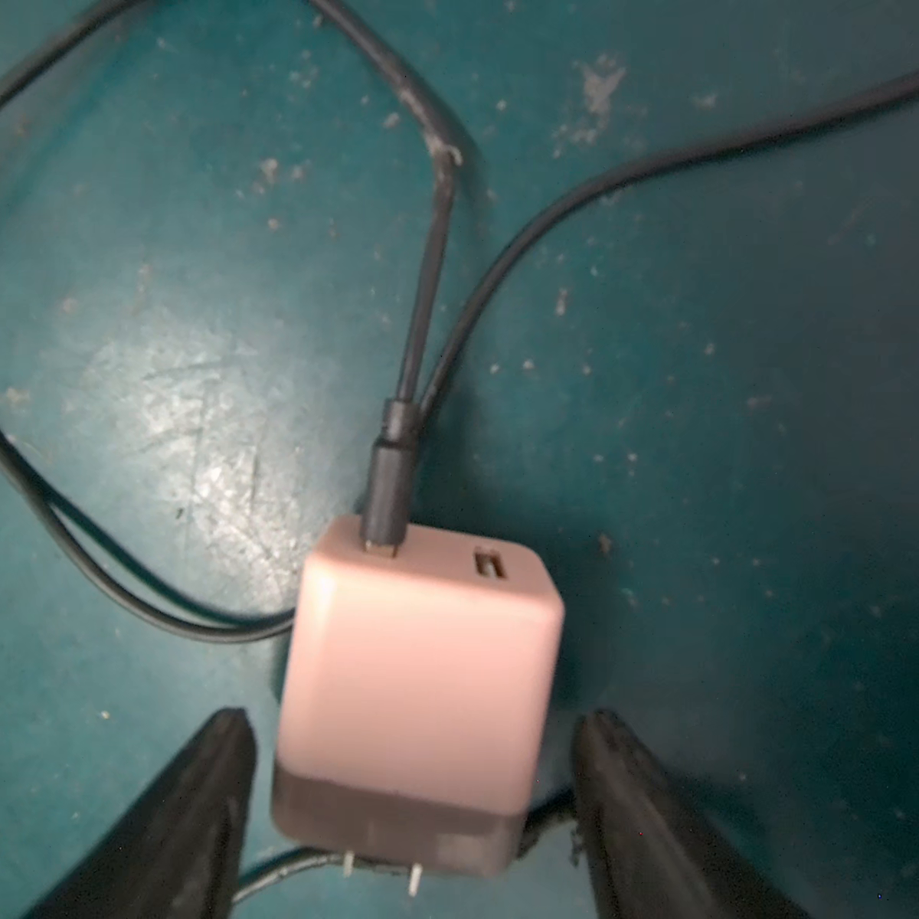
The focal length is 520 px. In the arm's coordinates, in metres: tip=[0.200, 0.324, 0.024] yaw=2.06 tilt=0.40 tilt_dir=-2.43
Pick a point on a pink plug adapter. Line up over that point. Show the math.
Pink plug adapter: pixel (423, 649)
Where the gripper would land: (403, 743)
Offset right in the image ≈ 0.005 m
Offset up in the image ≈ 0.024 m
Image right, in the arm's axes = (cos(yaw), sin(yaw)) = (cos(2.06), sin(2.06)) = (-0.470, 0.883)
Image up, in the arm's axes = (-sin(yaw), cos(yaw)) = (-0.883, -0.470)
Move = offset right * image right + offset up * image up = 0.005 * (-0.470, 0.883) + 0.024 * (-0.883, -0.470) = (-0.024, -0.007) m
New position = tip + move = (0.200, 0.324) + (-0.024, -0.007) = (0.176, 0.317) m
Distance to move = sqrt((-0.024)^2 + (-0.007)^2) = 0.025 m
Lined up already (within 0.02 m)? 0.025 >= 0.02, so no
